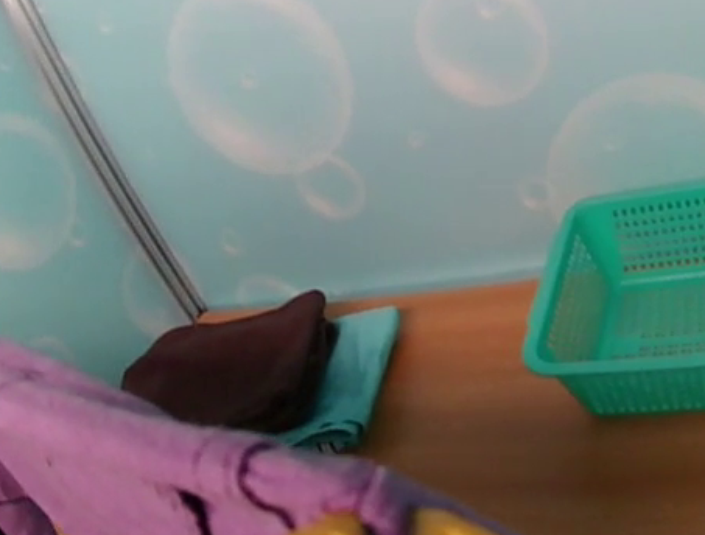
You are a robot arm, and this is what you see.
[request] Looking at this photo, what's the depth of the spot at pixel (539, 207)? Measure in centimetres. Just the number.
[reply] 78.1
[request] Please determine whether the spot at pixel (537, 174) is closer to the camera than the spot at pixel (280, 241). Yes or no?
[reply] yes
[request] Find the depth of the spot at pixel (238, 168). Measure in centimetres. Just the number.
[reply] 94.0
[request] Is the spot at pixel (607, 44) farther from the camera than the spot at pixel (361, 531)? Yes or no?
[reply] yes
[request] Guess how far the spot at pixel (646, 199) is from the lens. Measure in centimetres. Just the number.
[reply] 64.5
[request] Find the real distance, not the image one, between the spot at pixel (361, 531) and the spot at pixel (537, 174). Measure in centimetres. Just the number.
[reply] 72.0
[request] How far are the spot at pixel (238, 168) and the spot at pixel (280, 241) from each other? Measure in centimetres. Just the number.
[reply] 13.0
